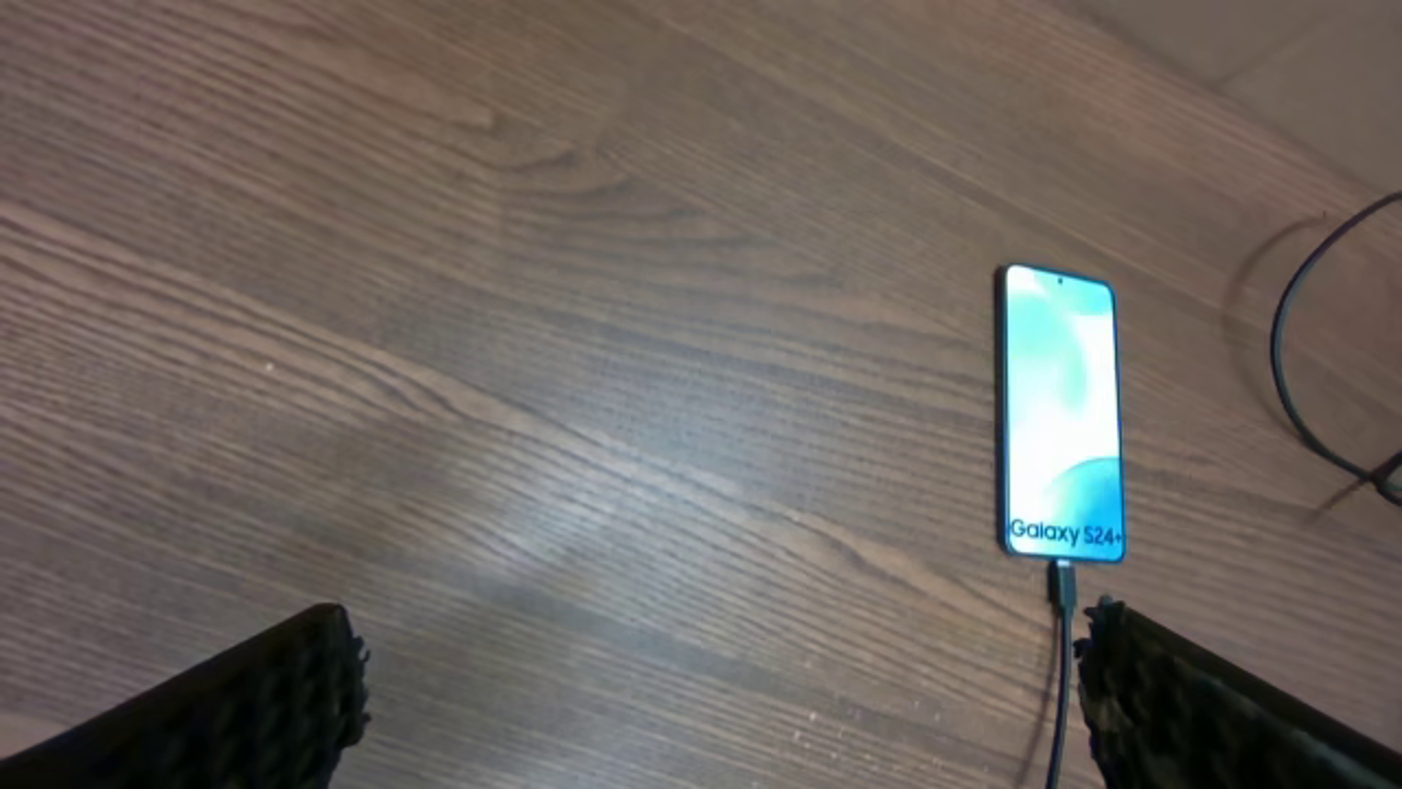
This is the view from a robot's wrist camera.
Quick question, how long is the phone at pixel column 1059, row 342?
About 156 mm.
